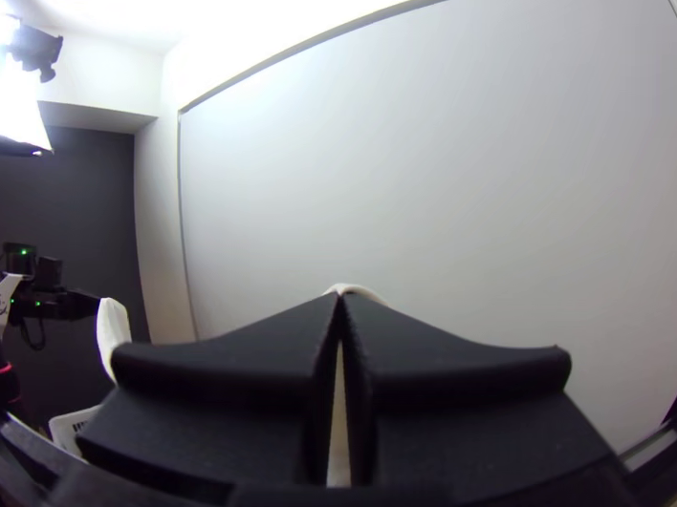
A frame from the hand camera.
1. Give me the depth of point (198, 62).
Somewhere near 1.164 metres.
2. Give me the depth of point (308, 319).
Somewhere near 0.075 metres.
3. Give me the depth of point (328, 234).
Somewhere near 0.919 metres.
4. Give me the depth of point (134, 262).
Somewhere near 1.607 metres.
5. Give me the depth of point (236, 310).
Somewhere near 1.177 metres.
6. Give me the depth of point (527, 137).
Somewhere near 0.611 metres.
